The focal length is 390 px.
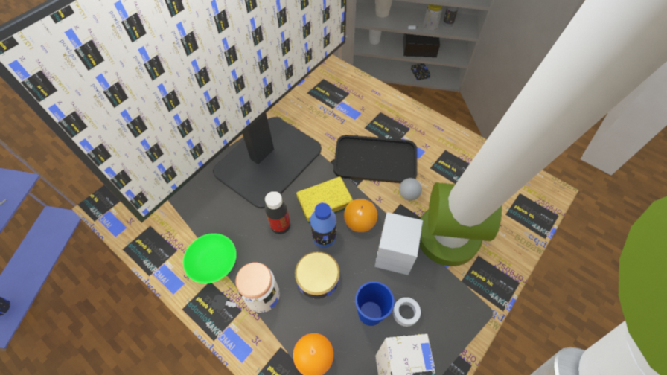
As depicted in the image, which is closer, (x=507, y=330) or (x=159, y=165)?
(x=159, y=165)

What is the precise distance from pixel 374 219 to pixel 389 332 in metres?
0.21

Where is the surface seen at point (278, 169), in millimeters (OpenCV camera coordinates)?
(-125, -42, 886)

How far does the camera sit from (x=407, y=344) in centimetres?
54.2

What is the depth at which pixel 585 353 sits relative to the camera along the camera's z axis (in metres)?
0.28

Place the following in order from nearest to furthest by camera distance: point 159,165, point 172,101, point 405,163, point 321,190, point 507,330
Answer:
point 172,101 → point 159,165 → point 321,190 → point 405,163 → point 507,330

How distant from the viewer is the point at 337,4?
31.25 inches

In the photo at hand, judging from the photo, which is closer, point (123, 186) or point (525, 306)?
point (123, 186)

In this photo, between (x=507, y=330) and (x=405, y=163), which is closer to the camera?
(x=405, y=163)

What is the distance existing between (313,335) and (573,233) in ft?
4.32

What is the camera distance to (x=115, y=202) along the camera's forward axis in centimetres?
85.5

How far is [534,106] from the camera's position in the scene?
1.218 feet

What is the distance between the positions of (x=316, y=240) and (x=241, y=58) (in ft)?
1.21

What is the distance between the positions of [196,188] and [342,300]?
0.41m

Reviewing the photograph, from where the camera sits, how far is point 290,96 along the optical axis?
1.02 metres

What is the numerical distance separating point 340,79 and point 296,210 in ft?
1.37

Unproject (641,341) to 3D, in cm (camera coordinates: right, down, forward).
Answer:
(16.8, 8.4, 21.2)

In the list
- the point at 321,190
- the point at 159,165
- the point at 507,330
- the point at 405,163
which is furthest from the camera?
the point at 507,330

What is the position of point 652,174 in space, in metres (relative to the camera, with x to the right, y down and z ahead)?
(1.380, -0.056, 1.675)

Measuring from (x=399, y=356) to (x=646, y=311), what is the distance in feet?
1.22

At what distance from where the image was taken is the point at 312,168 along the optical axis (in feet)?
2.95

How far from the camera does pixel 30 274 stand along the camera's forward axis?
144.3cm

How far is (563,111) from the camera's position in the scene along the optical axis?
1.141 feet
